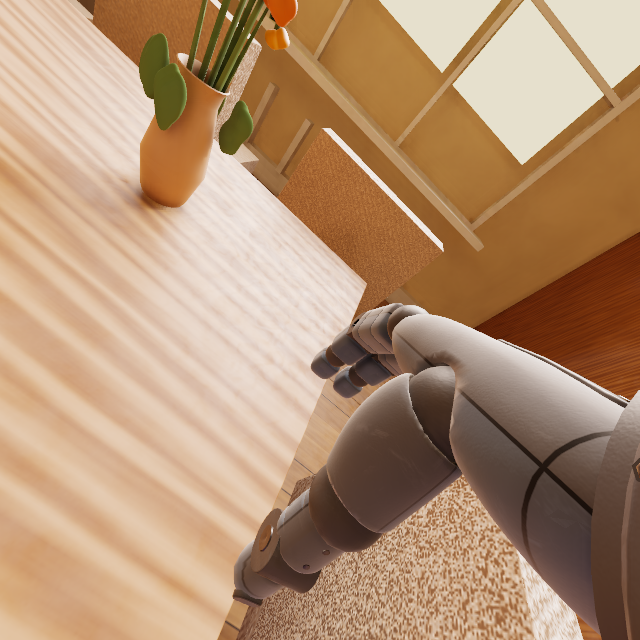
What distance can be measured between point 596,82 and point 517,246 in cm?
102.4

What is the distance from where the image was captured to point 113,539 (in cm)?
26.7

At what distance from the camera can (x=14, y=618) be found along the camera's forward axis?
21.4cm

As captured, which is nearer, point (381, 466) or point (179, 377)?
point (381, 466)

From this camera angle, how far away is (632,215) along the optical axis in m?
2.01

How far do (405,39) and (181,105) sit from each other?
2.30 m

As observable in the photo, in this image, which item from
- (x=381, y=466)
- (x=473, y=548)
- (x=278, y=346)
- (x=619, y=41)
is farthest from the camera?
(x=619, y=41)

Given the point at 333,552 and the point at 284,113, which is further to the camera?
the point at 284,113

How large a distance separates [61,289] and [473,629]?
1.932ft

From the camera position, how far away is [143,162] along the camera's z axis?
49.2cm

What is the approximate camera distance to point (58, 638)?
220 millimetres

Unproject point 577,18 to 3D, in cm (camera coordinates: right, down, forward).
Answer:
(139.4, -163.2, 155.7)

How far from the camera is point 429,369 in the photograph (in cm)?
7.5

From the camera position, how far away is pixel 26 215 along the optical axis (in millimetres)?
383

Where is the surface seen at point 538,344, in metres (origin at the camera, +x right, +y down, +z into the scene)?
(1.557, 0.175, 2.049)

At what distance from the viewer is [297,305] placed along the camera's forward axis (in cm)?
63.3

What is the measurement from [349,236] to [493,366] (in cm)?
98.1

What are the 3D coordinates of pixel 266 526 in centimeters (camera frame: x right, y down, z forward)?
(-1.8, 6.8, 9.4)

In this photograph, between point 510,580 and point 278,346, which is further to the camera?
point 278,346

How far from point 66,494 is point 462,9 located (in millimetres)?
2633

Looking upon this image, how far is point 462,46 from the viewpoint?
1.74 metres

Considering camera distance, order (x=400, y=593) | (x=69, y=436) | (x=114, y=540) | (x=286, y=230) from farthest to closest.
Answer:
(x=286, y=230), (x=400, y=593), (x=69, y=436), (x=114, y=540)

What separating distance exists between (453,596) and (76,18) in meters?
1.39
